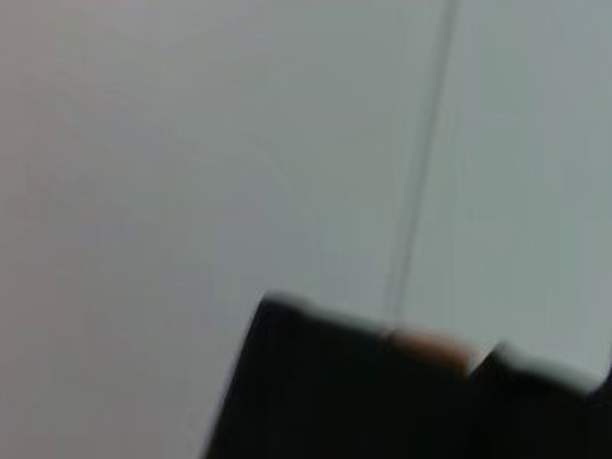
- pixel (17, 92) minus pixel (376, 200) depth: -140 millimetres
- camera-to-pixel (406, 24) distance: 594 millimetres
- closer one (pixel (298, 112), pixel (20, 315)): pixel (20, 315)
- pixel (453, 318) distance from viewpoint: 648 millimetres
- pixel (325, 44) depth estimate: 556 millimetres
